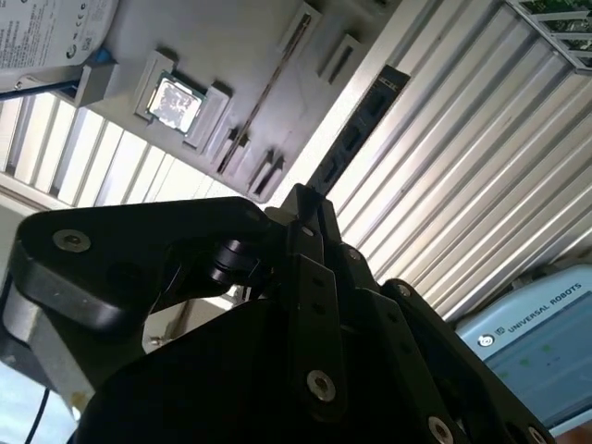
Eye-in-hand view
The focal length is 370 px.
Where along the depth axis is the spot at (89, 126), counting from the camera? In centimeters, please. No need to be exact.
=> About 31 centimeters
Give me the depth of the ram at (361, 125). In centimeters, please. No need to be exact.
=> About 14 centimeters
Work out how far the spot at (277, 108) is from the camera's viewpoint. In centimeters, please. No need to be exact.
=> About 29 centimeters
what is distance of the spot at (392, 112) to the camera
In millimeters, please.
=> About 302 millimeters
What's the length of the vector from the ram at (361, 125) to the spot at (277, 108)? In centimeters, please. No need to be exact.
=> About 17 centimeters
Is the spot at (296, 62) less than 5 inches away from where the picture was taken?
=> No
